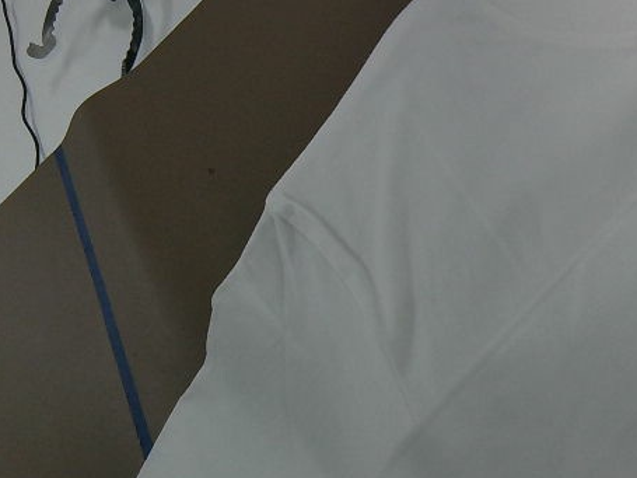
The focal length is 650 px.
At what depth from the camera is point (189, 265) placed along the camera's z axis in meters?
0.412

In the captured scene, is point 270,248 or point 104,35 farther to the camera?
point 104,35

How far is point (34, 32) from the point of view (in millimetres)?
751

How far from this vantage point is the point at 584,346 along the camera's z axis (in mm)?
280

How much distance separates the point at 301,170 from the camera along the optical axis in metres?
0.379

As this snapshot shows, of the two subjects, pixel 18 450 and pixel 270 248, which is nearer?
pixel 270 248

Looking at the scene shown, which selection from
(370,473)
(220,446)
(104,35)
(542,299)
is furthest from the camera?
(104,35)

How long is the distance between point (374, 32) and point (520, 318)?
0.590 ft

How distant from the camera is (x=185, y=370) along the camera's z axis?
39.8 centimetres

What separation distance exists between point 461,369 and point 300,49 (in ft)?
0.698

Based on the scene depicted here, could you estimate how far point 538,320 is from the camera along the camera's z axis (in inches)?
11.51

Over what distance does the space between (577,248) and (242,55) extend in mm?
243

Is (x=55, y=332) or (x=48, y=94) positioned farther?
(x=48, y=94)

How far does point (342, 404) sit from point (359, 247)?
8.4 centimetres

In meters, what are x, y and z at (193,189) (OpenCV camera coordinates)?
(-0.081, -0.032, 0.423)

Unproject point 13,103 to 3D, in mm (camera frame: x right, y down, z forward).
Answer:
(-352, -157, 749)

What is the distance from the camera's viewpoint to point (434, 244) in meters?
0.326

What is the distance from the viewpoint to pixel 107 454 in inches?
16.53

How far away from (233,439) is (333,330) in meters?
0.090

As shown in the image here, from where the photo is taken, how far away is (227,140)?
41.5 cm

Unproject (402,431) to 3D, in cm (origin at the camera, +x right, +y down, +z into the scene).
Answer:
(4.1, 9.5, 31.6)

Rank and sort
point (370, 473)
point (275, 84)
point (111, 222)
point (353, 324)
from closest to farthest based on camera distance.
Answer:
point (370, 473) → point (353, 324) → point (275, 84) → point (111, 222)

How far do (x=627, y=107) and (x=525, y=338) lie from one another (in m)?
0.112
